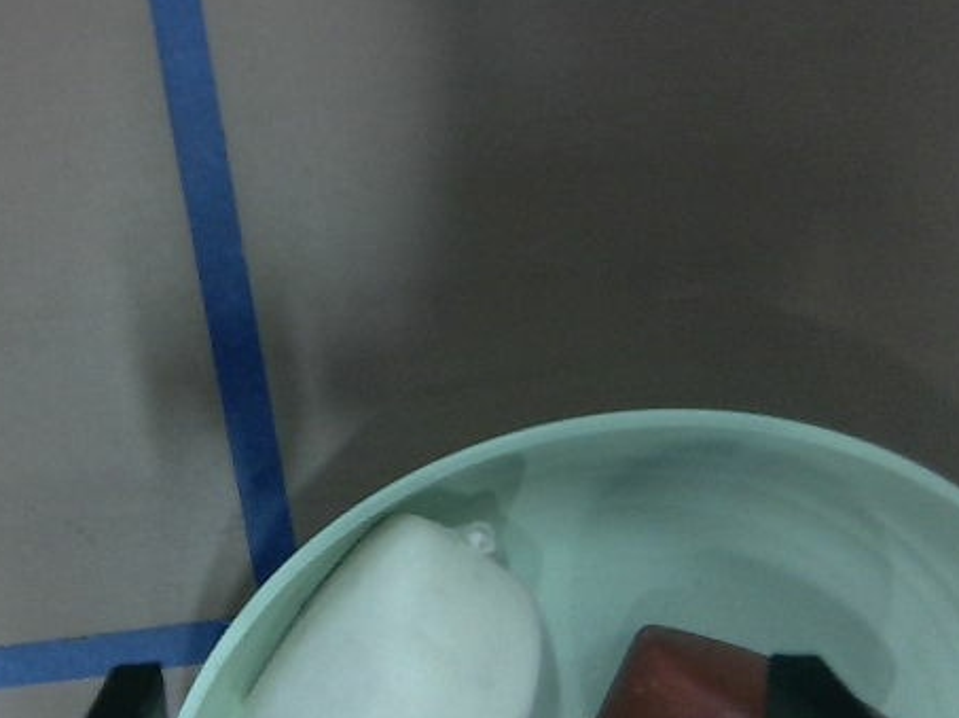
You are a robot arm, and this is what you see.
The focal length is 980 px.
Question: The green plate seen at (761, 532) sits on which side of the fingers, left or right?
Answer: right

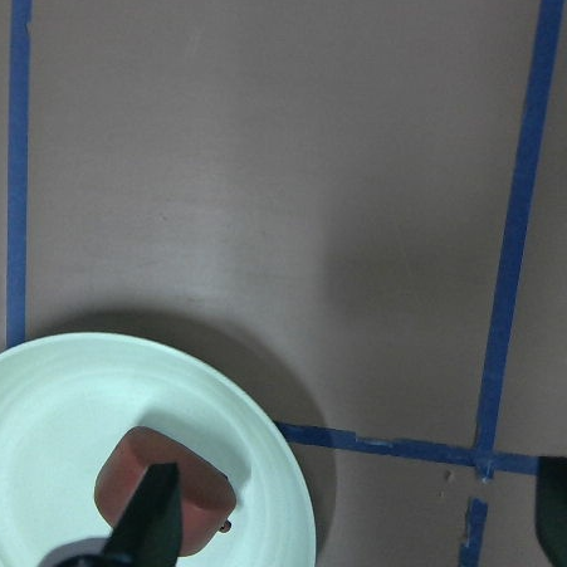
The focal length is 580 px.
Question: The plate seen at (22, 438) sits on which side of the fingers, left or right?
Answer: left

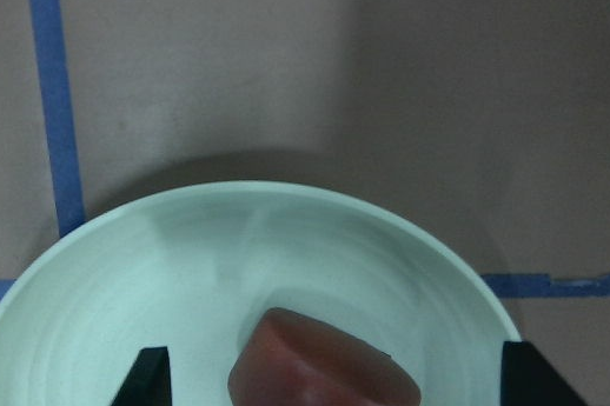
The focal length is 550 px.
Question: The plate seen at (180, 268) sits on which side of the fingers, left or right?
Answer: left

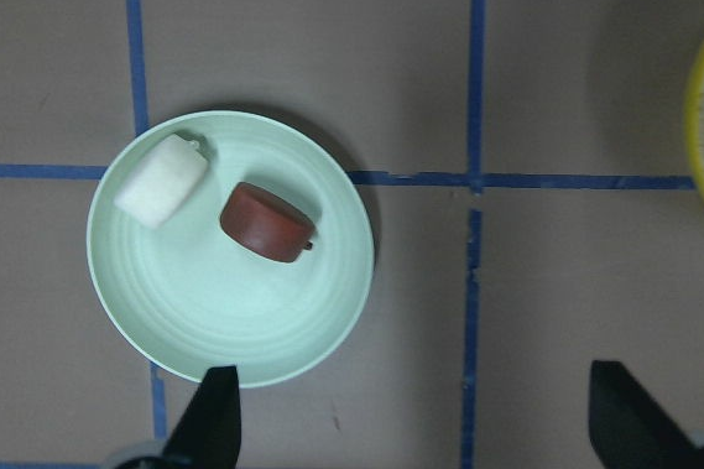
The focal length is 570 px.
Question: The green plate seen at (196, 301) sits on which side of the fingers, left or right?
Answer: left

